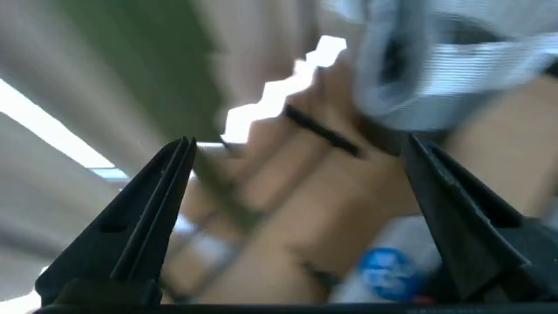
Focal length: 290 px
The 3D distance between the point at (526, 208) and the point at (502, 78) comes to 48.6 cm.
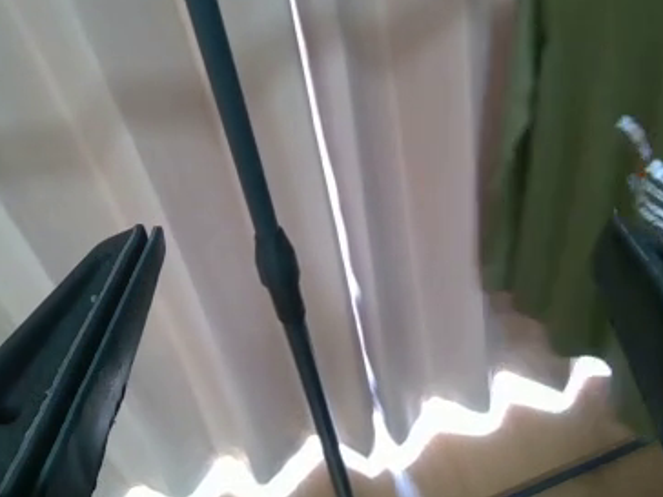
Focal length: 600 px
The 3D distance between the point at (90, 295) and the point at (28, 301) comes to 61.3 cm.
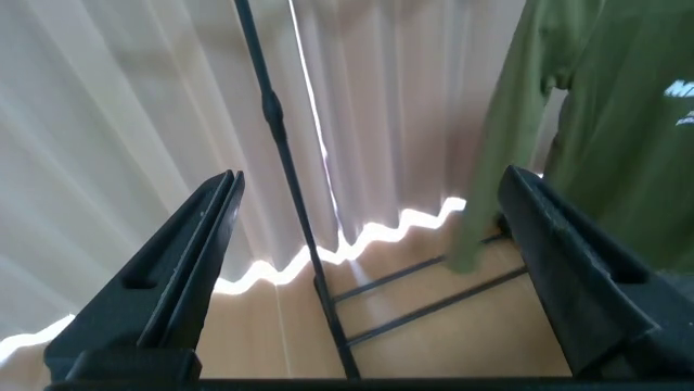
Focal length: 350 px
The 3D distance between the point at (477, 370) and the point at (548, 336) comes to 25.3 cm.
